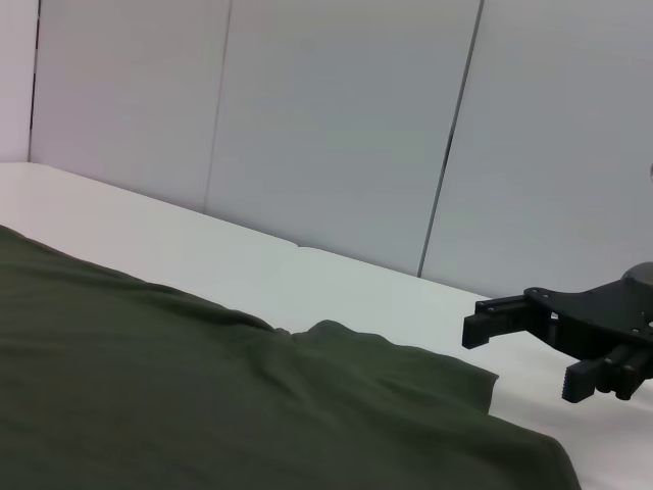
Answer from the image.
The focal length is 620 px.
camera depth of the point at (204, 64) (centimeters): 100.5
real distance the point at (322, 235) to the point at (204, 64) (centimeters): 33.6
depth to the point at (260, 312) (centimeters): 64.5
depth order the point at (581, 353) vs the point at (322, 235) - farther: point at (322, 235)
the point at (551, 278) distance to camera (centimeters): 84.8
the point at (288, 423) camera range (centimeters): 43.9
